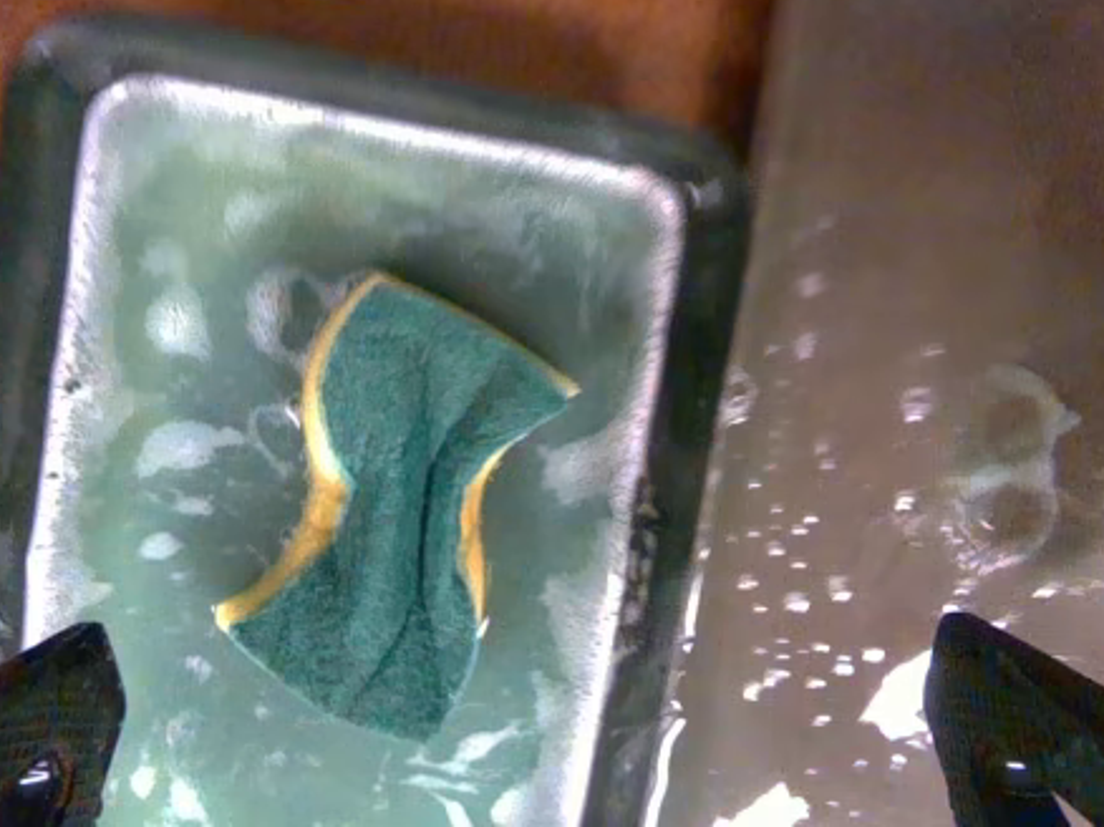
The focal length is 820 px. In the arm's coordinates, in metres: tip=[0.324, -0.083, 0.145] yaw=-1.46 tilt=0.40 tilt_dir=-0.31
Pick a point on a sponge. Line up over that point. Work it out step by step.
Sponge: pixel (429, 389)
Going straight down, the gripper lands at: (444, 454)
Error right in the picture ≈ -0.004 m
Error up in the picture ≈ 0.018 m
Picture right, in the arm's axes = (cos(yaw), sin(yaw)) = (cos(-1.46), sin(-1.46)) = (0.111, -0.994)
Picture up, in the arm's axes = (-sin(yaw), cos(yaw)) = (0.994, 0.111)
Move = error right × picture right + error up × picture up = -0.004 × (0.111, -0.994) + 0.018 × (0.994, 0.111) = (0.017, 0.006) m
Goal = tip + move = (0.324, -0.083) + (0.017, 0.006) = (0.341, -0.077) m
Distance to move = √(0.017² + 0.006²) = 0.018 m
Lined up already (within 0.02 m)? 0.018 < 0.02, so yes
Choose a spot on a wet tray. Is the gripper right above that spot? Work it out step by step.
Wet tray: pixel (233, 170)
Going straight down, the gripper lands at: (444, 454)
Error right in the picture ≈ -0.059 m
Error up in the picture ≈ 0.078 m
Picture right, in the arm's axes = (cos(yaw), sin(yaw)) = (cos(-1.46), sin(-1.46)) = (0.111, -0.994)
Picture up, in the arm's axes = (-sin(yaw), cos(yaw)) = (0.994, 0.111)
Move = error right × picture right + error up × picture up = -0.059 × (0.111, -0.994) + 0.078 × (0.994, 0.111) = (0.071, 0.067) m
Goal = tip + move = (0.324, -0.083) + (0.071, 0.067) = (0.395, -0.016) m
Distance to move = √(0.071² + 0.067²) = 0.098 m
Lined up (within 0.02 m)? 0.098 ≥ 0.02, so no
